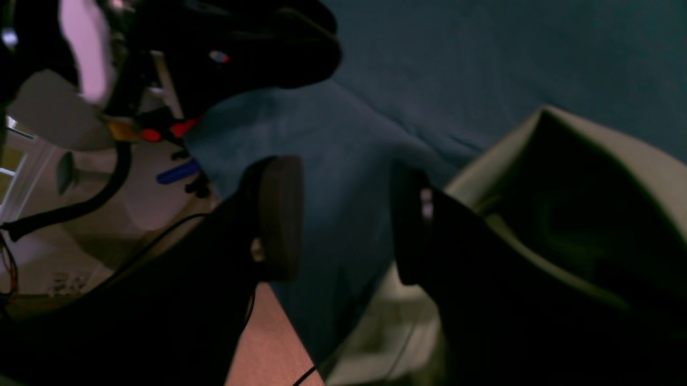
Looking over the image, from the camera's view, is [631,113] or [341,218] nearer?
[631,113]

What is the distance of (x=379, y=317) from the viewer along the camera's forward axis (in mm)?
182

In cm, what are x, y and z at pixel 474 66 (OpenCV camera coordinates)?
(9.1, -8.8, 20.4)

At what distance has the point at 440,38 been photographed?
22.4 centimetres

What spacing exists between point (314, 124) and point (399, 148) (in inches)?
3.55

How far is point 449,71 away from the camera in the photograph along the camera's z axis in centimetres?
21.3

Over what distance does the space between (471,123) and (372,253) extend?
0.110 metres

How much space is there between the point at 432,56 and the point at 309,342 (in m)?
0.230

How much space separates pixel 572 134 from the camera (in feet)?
0.507

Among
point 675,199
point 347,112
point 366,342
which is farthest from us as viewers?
point 347,112

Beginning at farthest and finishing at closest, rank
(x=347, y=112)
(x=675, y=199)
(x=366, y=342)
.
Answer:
1. (x=347, y=112)
2. (x=366, y=342)
3. (x=675, y=199)

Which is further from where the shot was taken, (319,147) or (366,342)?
(319,147)

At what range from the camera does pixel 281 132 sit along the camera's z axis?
0.289 metres

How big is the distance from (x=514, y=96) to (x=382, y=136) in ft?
0.297

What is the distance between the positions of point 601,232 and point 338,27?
0.267 meters

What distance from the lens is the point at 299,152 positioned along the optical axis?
0.884 ft

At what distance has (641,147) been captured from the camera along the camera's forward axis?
0.143 m

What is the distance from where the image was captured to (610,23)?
6.59 inches

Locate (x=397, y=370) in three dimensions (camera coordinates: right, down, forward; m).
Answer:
(0.032, 0.105, 0.173)

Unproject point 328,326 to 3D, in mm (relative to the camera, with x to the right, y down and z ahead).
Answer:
(-11, 94, 206)

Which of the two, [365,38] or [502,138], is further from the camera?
[365,38]

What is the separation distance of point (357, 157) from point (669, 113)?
17.7 centimetres

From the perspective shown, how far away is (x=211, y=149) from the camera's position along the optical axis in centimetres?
34.4
